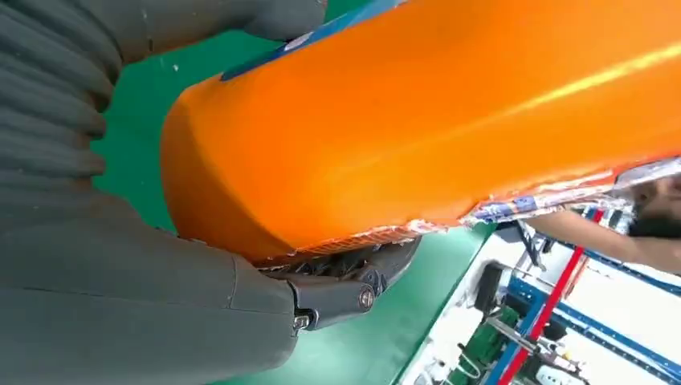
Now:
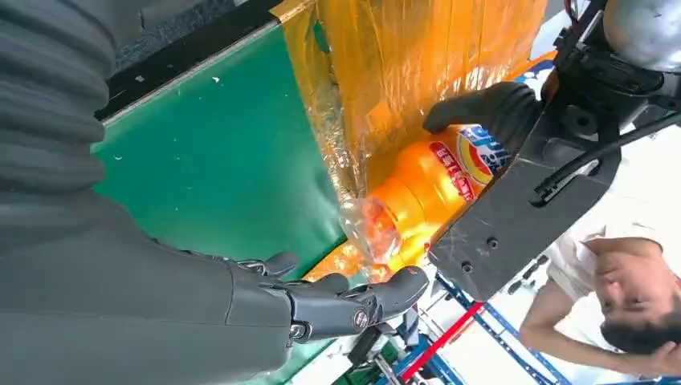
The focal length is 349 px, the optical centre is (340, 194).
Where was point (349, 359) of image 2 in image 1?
[478, 308]
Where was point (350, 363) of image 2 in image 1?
[480, 312]
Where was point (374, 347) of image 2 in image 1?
[499, 287]
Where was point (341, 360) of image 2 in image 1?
[470, 310]
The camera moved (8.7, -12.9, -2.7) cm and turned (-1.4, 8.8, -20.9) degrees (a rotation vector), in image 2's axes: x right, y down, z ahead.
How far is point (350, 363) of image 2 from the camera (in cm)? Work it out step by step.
In image 1: (480, 312)
Lens distortion: small
With the camera's turn undone = (480, 312) rotated by (1.4, -8.8, 20.9) degrees = (375, 329)
Shift in y = 329 − 363 = -34 px
Pixels from centre = 329 − 194 = 135 px
Depth = (focal length × move down − pixels from centre × move ahead) / shift = (349 × (-12.9) − 135 × (-2.7)) / (-34) = (-4502.1 − (-364.5)) / (-34) = -4137.6 / (-34) = 121.7 cm
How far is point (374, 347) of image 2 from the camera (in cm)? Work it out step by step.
In image 1: (499, 287)
Lens distortion: small
With the camera's turn undone = (499, 287) rotated by (1.4, -8.8, 20.9) degrees = (399, 312)
Shift in y = 312 − 347 = -35 px
Pixels from centre = 312 − 194 = 118 px
Depth = (focal length × move down − pixels from centre × move ahead) / shift = (349 × (-12.9) − 118 × (-2.7)) / (-35) = (-4502.1 − (-318.6)) / (-35) = -4183.5 / (-35) = 119.5 cm
